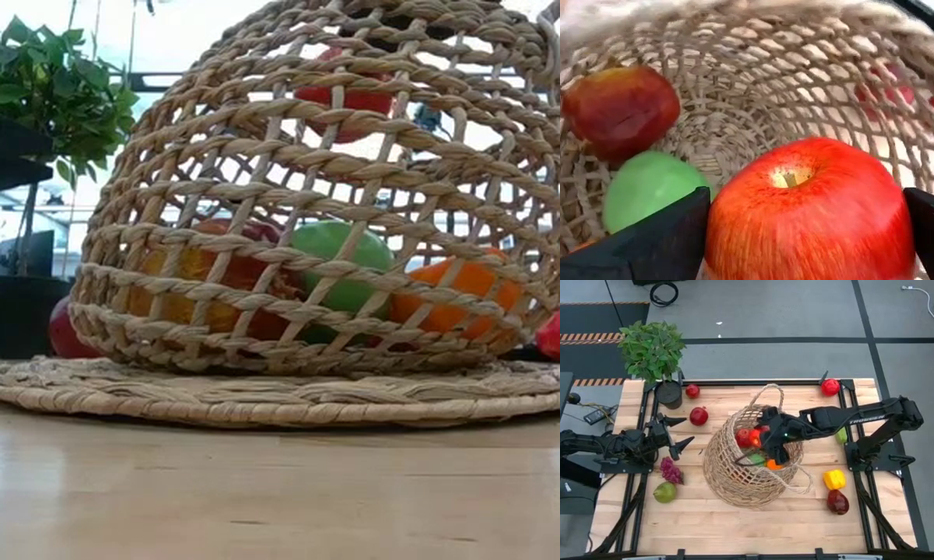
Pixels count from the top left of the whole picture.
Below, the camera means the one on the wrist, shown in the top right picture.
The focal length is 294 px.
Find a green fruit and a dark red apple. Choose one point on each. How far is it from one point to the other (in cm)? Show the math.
Green fruit: pixel (644, 190), depth ≈ 20.8 cm
Dark red apple: pixel (620, 110), depth ≈ 22.6 cm
Difference in the image plane ≈ 6.6 cm
Depth difference = 22.6 - 20.8 = 1.8 cm
Straight-line distance = sqrt(difference in the image plane^2 + depth difference^2) = sqrt(6.6^2 + 1.8^2) = 6.8 cm
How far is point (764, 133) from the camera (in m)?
0.343
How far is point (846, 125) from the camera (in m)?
0.298
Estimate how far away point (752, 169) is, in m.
0.104
